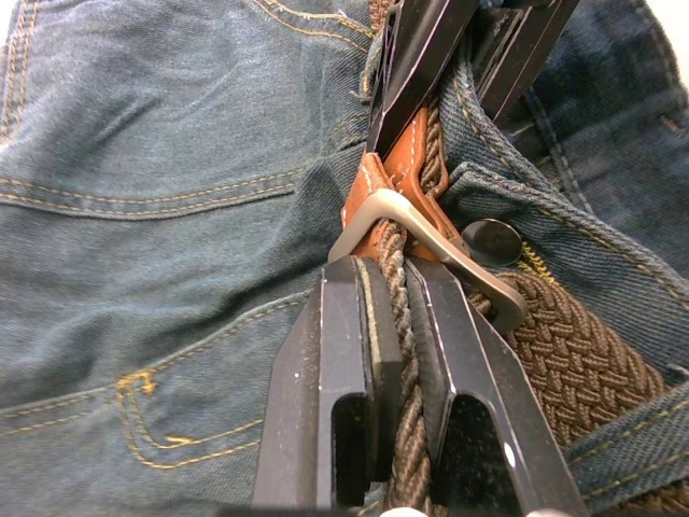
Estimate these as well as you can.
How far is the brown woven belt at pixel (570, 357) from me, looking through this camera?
Roughly 83 mm.
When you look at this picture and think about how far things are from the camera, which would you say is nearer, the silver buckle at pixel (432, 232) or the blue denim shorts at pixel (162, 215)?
The silver buckle.
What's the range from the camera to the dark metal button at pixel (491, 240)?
Roughly 99 mm.
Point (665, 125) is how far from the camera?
Roughly 124 mm.
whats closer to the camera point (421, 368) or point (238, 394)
Point (421, 368).
